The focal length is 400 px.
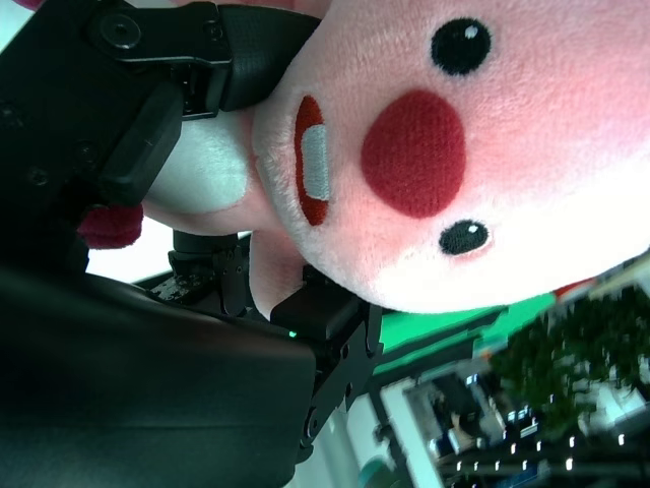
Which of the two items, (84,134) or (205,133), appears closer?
(84,134)

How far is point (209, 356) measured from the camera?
6.6 centimetres

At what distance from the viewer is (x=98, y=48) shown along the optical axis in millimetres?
64

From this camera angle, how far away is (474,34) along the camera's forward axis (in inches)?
2.89

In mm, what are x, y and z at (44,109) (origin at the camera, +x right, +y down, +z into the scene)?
(-43, -21, 60)

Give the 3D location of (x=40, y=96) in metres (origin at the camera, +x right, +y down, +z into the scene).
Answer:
(-0.044, -0.023, 0.060)

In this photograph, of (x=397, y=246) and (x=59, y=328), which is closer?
(x=59, y=328)

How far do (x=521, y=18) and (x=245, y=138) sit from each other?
0.058 m

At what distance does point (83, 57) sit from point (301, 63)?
0.127ft

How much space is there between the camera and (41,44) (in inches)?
2.44

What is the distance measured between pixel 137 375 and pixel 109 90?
4.5cm

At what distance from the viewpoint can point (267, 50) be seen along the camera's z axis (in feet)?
0.253

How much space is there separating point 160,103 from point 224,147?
0.065ft

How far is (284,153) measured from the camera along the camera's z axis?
85 millimetres

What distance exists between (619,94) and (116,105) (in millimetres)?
87

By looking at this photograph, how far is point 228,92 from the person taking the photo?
0.076 metres

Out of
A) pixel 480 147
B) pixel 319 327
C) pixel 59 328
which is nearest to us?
pixel 59 328

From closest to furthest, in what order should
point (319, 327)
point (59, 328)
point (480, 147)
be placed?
point (59, 328) → point (480, 147) → point (319, 327)

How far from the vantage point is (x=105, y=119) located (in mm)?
64

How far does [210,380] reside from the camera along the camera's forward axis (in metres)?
0.066

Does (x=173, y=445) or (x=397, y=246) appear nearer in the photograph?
(x=173, y=445)

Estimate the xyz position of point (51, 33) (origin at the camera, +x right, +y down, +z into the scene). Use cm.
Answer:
(-4.4, -3.4, 6.3)
